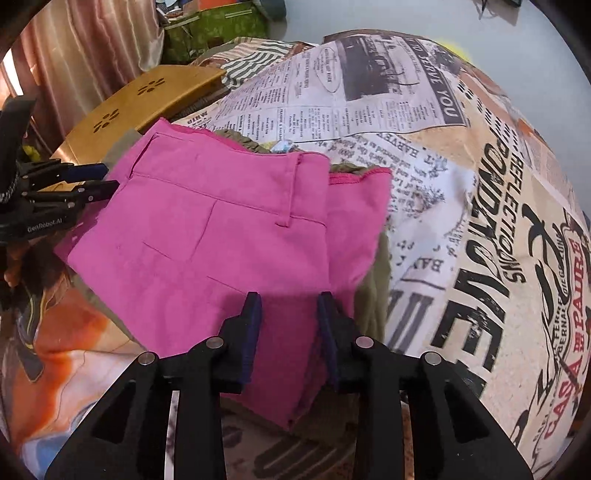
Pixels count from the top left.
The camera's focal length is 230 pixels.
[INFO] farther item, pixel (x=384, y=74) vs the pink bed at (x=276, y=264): no pink bed visible
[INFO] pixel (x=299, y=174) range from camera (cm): 13.6
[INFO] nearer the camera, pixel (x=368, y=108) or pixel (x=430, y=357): pixel (x=430, y=357)
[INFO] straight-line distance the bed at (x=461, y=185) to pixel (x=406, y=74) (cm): 16.6
